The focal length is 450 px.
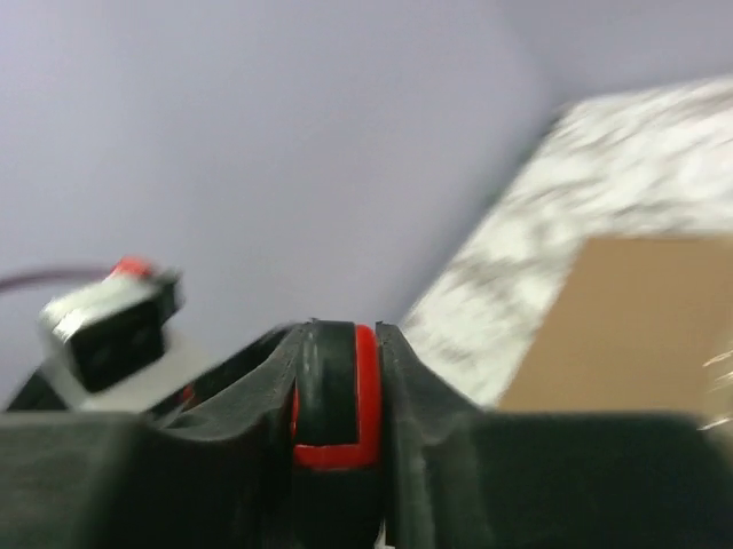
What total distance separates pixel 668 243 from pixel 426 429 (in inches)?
17.85

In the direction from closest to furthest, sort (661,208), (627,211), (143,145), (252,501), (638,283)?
(252,501) → (638,283) → (661,208) → (627,211) → (143,145)

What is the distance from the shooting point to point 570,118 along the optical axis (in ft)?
2.478

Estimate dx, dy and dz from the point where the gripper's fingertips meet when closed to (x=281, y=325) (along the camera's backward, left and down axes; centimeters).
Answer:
(-57.4, 13.7, 5.7)

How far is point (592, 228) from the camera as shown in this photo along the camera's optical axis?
575 mm

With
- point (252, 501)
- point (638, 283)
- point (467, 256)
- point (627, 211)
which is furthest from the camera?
point (467, 256)

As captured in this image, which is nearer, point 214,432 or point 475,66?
point 214,432

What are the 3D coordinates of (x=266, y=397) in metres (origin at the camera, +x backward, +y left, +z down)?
(-0.087, 0.020, 0.023)

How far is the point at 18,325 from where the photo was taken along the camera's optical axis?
0.585 meters

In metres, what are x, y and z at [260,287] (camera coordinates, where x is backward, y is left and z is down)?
(-0.700, 0.171, 0.015)

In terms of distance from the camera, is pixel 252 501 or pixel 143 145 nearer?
pixel 252 501

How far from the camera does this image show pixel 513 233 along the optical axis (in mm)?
684

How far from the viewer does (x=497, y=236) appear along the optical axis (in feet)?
2.333

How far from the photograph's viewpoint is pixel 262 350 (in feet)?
0.783

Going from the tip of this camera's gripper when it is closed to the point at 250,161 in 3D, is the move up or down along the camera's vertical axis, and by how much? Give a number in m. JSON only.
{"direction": "up", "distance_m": 0.189}

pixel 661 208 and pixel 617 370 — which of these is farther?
pixel 661 208

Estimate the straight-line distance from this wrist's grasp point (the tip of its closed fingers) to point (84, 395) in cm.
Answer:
16.9

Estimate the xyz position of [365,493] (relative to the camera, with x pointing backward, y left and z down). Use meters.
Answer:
(-0.087, 0.001, 0.042)

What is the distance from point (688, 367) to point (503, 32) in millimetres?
640

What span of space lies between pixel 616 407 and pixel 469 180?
1.692 feet

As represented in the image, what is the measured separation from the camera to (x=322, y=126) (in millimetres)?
681

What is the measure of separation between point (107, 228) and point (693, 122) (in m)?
0.772

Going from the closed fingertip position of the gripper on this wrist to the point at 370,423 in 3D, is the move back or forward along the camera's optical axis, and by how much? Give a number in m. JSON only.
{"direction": "back", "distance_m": 0.058}

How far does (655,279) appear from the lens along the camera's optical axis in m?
0.407

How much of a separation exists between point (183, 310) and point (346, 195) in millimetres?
304

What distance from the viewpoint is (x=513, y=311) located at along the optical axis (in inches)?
23.22

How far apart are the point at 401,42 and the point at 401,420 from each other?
2.420 ft
